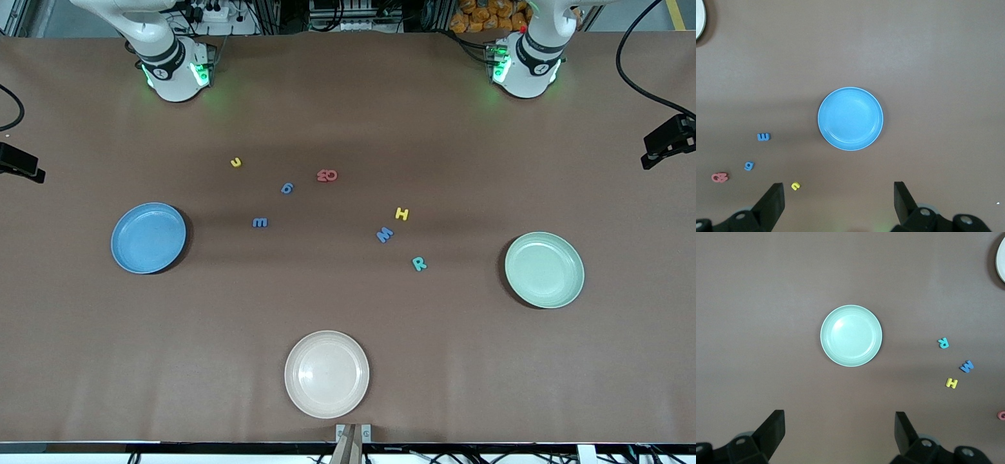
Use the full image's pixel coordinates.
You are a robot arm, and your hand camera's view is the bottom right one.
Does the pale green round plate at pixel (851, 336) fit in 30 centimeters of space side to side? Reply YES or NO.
YES
